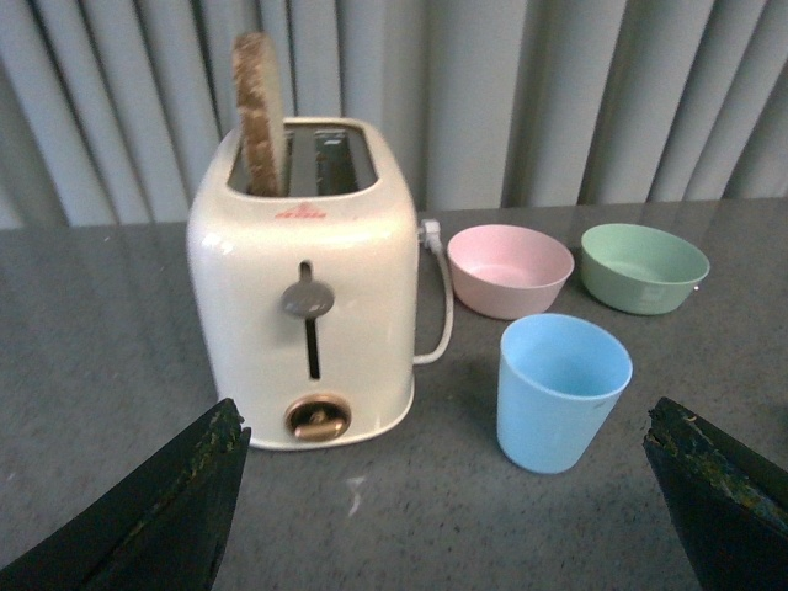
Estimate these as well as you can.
If the blue cup is to end up where the toaster is now, must it go left or right in the camera view? Return JSON.
Answer: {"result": "left"}
Which way should the blue cup slide to get closer to the centre of the photo, left or right? Return JSON.
Answer: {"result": "left"}
In normalised coordinates running from -1 at the left edge to +1 at the right edge, is the green bowl seen at [633, 255]'s horizontal coordinate negative or positive? Return JSON.
Answer: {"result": "positive"}
Suppose you trimmed away the right half of the picture. Would most of the green bowl seen at [633, 255] remain? Return JSON.
Answer: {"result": "no"}
